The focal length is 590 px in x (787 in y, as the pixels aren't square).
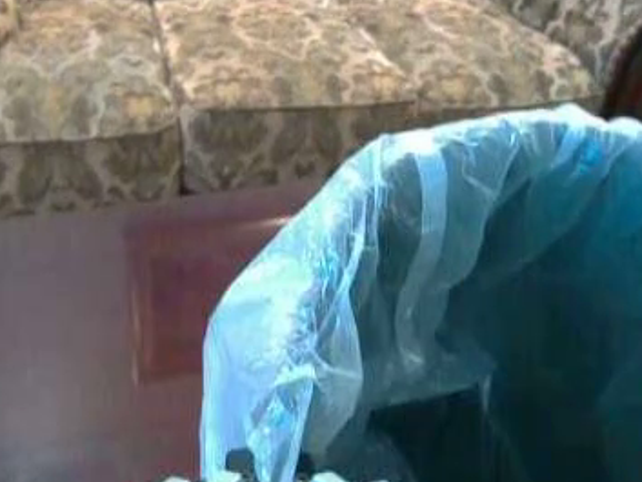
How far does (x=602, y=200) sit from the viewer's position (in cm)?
26.2

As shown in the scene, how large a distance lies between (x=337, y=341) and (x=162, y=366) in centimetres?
48.7

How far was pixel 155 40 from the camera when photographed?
1.41m

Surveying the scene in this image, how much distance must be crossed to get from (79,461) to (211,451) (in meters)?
0.41

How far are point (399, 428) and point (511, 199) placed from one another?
0.09 metres

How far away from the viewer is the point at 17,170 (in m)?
1.12

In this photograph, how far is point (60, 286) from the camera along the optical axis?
0.72 metres

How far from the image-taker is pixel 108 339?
2.198 feet

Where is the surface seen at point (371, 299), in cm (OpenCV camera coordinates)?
(2.0, 1.8, 24.6)

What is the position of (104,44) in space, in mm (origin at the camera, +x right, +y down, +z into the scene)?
(-508, -347, 1337)

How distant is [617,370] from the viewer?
0.29m

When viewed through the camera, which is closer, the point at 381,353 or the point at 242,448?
the point at 242,448

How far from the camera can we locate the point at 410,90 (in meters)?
1.40

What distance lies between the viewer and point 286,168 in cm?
131.8

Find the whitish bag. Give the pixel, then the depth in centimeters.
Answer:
(413, 246), 24.7 centimeters

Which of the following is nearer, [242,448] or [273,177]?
[242,448]

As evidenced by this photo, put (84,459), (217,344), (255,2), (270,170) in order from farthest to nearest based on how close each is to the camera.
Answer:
(255,2), (270,170), (84,459), (217,344)

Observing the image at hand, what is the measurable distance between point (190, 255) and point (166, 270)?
40 mm
